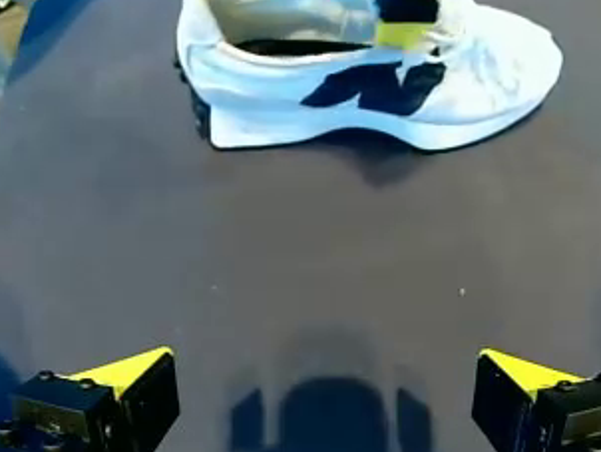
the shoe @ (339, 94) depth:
25.4 centimeters
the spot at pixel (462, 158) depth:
29.5 centimeters
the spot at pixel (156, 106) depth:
33.0 centimeters
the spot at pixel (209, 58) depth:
22.9 centimeters
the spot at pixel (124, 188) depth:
30.8 centimeters
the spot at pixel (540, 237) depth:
27.1 centimeters
